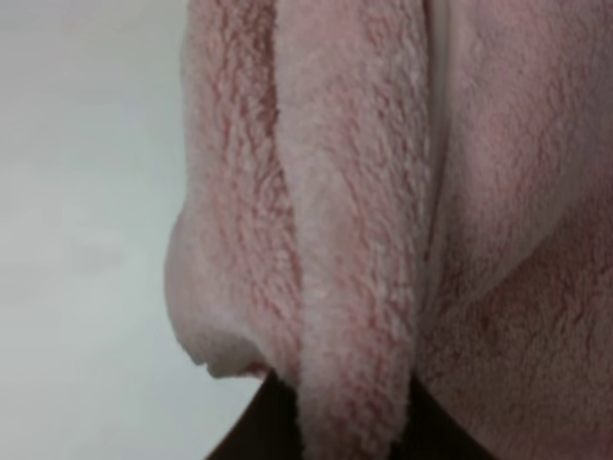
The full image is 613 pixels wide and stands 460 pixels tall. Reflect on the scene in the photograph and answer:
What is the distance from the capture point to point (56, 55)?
195 millimetres

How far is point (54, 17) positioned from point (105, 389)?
0.130 meters

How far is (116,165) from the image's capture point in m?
0.201

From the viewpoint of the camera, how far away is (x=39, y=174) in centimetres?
20.2

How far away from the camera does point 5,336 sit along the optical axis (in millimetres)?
211

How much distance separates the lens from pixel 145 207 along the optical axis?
0.204 metres

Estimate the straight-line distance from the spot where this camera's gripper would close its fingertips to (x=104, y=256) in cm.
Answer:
11.4

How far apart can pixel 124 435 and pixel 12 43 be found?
0.143 m

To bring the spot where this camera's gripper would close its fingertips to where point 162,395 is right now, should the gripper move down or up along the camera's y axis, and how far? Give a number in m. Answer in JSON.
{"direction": "down", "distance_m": 0.029}

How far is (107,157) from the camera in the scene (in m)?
0.200

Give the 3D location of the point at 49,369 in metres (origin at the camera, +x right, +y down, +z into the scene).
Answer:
(-0.095, 0.049, 0.213)

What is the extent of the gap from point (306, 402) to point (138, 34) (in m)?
0.154

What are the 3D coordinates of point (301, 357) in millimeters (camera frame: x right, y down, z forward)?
(-1, 18, 85)

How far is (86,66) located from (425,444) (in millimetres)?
169

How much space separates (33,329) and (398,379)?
16.8 centimetres

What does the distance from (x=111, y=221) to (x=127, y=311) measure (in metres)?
0.033

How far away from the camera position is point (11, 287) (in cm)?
20.9

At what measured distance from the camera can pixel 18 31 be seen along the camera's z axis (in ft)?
0.635

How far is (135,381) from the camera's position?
0.701ft

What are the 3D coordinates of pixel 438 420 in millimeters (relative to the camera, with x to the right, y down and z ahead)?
(19, 28, 87)

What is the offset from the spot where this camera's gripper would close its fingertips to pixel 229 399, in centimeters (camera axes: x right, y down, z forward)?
(-3.4, 3.2, 9.4)

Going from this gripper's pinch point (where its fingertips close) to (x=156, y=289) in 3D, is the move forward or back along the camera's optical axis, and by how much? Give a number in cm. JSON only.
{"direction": "forward", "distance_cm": 8.6}
